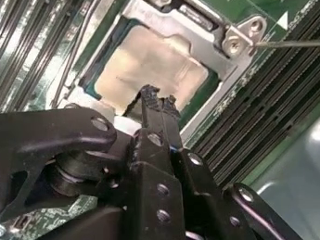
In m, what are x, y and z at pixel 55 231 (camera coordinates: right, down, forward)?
(-0.021, 0.023, 0.072)

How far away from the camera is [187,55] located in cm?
17.1

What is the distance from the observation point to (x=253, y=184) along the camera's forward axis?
218 mm

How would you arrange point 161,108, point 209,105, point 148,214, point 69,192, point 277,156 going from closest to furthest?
point 148,214, point 69,192, point 161,108, point 209,105, point 277,156

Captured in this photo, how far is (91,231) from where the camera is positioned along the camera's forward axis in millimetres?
75

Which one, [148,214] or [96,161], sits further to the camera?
[96,161]

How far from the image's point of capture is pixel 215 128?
198 millimetres

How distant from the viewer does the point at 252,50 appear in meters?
0.18

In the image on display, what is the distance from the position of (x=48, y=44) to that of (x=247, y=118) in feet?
0.35

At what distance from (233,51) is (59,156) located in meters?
0.10

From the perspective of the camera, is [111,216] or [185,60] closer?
[111,216]

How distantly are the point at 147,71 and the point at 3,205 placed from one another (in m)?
0.12

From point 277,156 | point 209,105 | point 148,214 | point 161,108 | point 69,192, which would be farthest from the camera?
point 277,156

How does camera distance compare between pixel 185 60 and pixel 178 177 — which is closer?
pixel 178 177

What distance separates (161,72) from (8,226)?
13.8 cm

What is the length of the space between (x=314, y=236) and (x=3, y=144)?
149mm

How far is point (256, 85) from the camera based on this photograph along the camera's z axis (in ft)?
0.62

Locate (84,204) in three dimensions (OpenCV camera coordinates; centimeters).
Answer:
(-4.5, 5.1, 21.7)

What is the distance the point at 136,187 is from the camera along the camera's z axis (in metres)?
0.09

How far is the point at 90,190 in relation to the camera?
109 millimetres

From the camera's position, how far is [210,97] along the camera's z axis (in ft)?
0.61

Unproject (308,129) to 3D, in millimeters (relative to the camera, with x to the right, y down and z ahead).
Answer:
(80, 5, 206)
